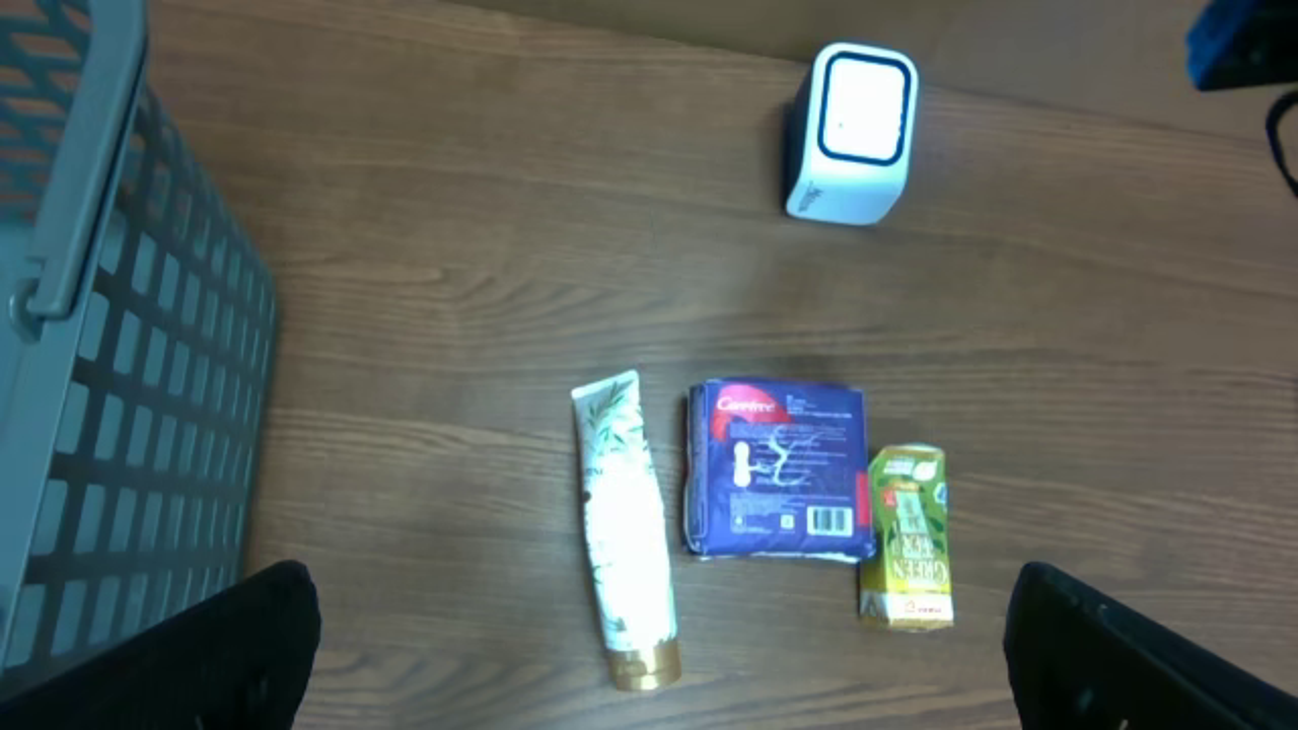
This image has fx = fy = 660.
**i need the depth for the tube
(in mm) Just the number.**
448

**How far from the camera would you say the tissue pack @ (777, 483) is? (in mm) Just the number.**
457

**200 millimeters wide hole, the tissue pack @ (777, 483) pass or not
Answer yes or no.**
yes

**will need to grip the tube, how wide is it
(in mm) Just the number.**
53

